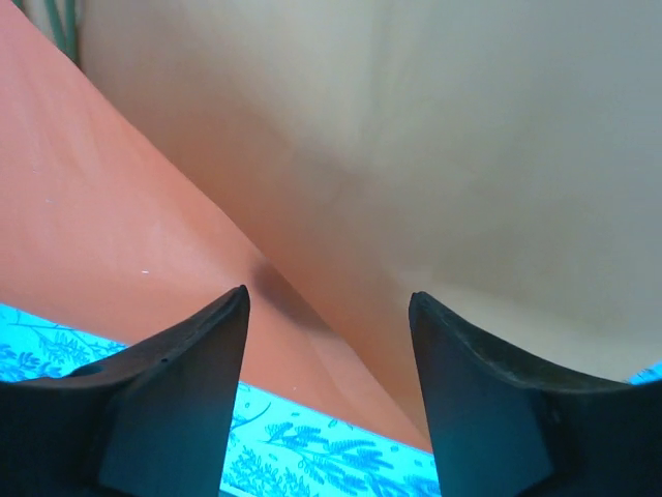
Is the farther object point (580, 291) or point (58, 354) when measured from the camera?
point (58, 354)

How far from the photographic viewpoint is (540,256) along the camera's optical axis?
0.488ft

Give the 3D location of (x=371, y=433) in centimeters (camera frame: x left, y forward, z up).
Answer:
(-1.9, 19.8, -9.1)

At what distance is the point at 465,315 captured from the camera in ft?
0.54

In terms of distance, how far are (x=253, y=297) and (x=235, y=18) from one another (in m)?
0.12

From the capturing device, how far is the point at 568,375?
7.4 cm

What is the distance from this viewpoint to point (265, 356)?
20.7 centimetres

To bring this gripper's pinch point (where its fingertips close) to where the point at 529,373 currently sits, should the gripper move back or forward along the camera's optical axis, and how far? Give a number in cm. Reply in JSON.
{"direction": "back", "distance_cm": 7.5}

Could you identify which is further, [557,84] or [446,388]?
[557,84]

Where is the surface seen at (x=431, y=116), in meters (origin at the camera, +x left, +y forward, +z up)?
(-0.037, 0.151, 0.048)

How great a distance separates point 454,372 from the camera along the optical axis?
0.313ft

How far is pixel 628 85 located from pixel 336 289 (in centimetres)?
12.9

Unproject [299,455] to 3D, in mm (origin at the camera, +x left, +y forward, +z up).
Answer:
(18, 220, -113)

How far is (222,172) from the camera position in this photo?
0.19 meters

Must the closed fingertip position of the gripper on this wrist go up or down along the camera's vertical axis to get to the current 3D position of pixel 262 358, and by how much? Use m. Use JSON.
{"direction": "down", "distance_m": 0.038}

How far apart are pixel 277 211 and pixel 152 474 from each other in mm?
127

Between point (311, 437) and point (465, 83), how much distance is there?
7.20 inches

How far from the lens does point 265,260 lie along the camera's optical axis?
19.5 cm

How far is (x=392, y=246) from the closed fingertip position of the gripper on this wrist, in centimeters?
3.8

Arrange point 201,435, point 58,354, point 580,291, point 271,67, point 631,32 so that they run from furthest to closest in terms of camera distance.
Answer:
point 58,354 → point 271,67 → point 580,291 → point 631,32 → point 201,435

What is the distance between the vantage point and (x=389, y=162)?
0.528 ft

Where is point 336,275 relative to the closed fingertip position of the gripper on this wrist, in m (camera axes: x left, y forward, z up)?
(-0.003, 0.034, 0.006)

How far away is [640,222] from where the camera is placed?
0.441 feet

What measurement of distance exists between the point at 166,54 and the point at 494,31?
0.14 m

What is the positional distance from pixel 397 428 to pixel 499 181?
12.1cm

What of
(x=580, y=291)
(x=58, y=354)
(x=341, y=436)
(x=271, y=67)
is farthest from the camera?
(x=58, y=354)

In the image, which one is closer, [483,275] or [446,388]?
[446,388]
